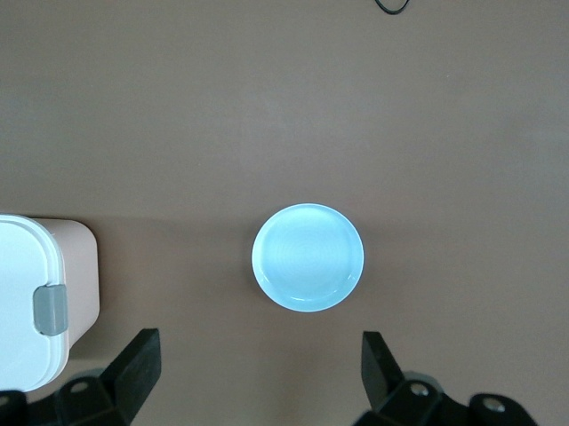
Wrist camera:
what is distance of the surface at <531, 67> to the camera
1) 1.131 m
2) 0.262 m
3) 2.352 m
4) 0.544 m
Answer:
4
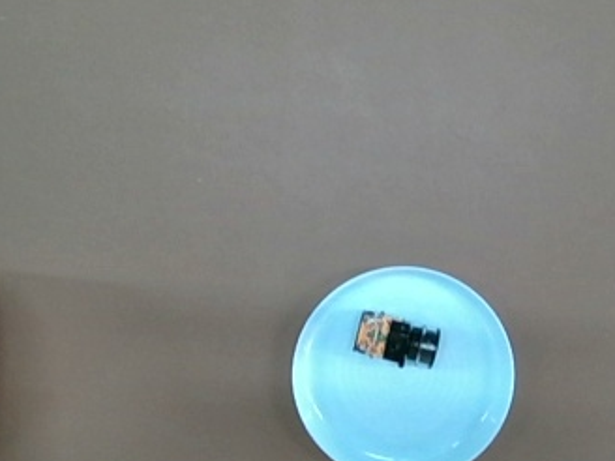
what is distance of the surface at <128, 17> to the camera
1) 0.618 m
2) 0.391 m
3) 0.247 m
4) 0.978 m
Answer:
1
